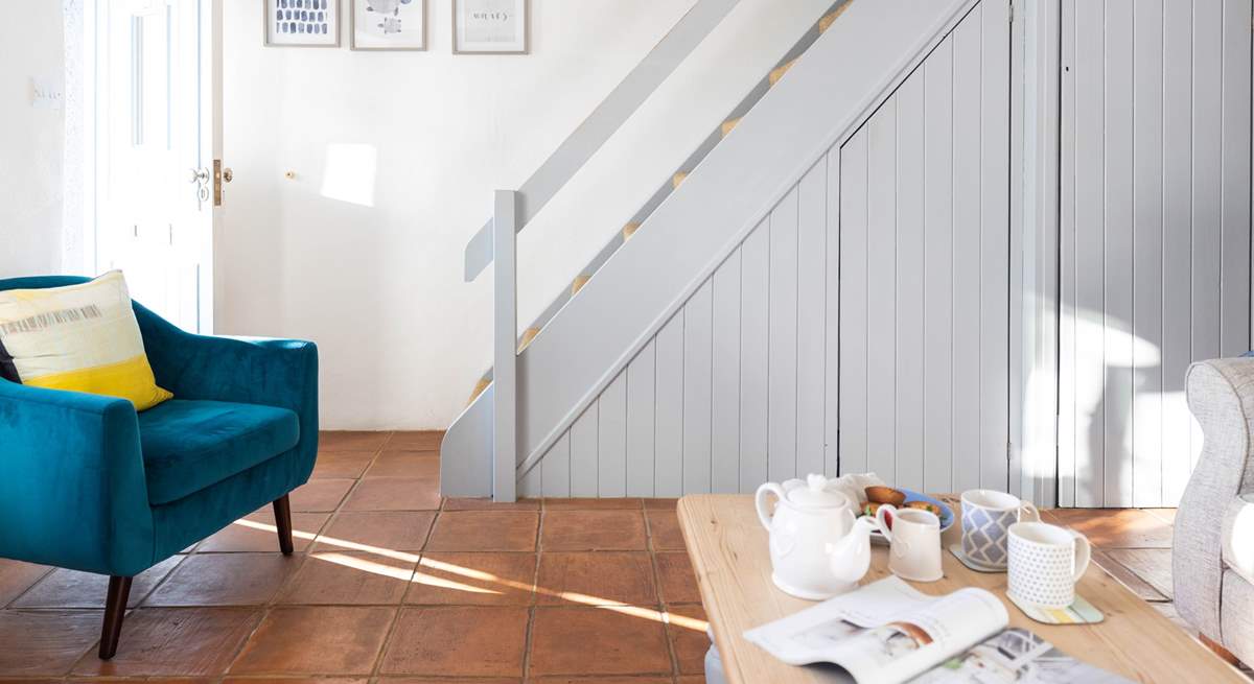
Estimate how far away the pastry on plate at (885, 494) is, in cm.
162.2
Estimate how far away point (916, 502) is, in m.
1.639
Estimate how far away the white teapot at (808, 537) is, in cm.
131.3
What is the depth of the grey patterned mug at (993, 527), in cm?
141.3
